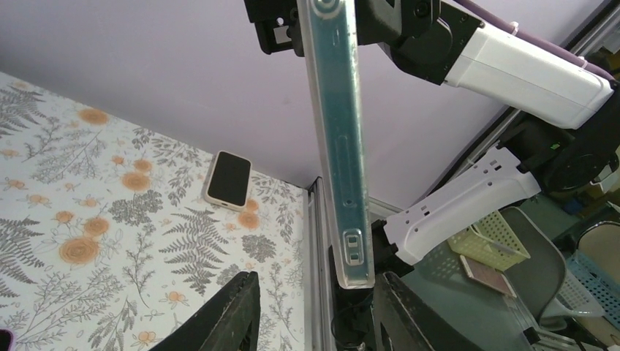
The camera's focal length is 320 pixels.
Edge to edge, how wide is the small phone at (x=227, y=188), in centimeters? 8.1
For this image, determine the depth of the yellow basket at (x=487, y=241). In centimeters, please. 78.7
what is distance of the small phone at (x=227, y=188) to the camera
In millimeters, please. 587
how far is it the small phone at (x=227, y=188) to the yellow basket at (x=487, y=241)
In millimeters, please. 645
